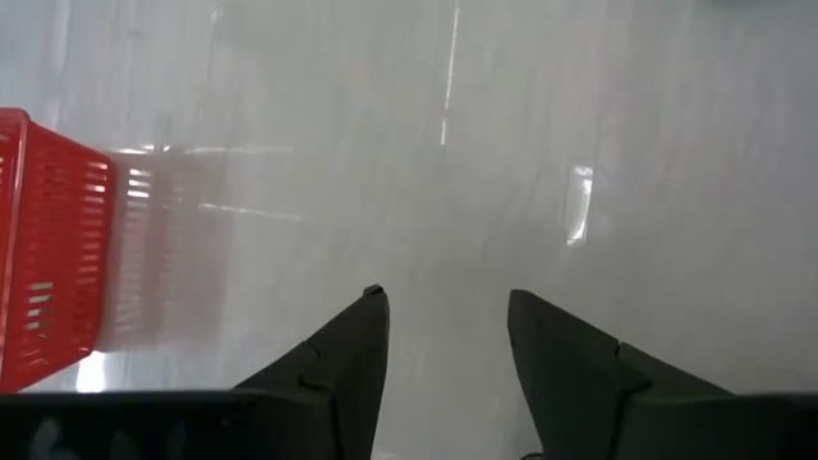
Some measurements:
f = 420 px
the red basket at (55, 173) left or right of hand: left
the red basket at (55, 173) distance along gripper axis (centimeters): 12.6
